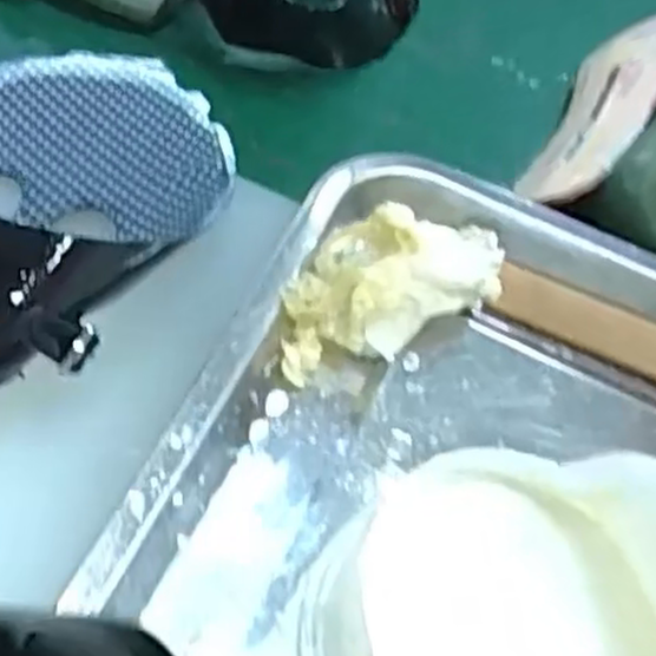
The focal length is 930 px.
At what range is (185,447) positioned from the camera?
11.99 inches

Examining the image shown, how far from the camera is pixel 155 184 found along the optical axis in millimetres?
372

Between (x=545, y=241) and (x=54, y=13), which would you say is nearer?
(x=545, y=241)

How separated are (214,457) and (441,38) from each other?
323 mm

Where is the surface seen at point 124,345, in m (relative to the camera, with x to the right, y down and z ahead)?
(-0.071, 0.006, 0.324)

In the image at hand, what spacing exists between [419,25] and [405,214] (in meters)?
0.236

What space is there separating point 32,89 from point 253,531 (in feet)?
0.703

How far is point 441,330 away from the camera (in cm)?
37.1

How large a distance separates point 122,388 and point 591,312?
0.184m

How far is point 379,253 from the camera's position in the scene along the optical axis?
1.127 ft

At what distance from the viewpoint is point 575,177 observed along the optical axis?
44.6 cm

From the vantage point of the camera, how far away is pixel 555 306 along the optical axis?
38.1 centimetres

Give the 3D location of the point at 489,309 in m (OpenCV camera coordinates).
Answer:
(0.061, -0.008, 0.374)

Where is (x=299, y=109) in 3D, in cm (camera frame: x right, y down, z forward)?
(-1.5, -11.5, 48.4)

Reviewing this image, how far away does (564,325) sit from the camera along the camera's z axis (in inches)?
14.93

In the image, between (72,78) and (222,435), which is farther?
(72,78)

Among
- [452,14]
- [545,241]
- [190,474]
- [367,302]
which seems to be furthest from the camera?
[452,14]

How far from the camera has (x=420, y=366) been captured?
35.9 cm

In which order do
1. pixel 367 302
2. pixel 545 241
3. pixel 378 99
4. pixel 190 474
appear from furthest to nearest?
pixel 378 99
pixel 545 241
pixel 367 302
pixel 190 474

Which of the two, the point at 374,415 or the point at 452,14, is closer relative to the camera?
the point at 374,415

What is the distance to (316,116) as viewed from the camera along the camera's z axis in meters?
0.482

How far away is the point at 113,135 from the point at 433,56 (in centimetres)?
21.5

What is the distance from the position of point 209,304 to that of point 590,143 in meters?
0.224
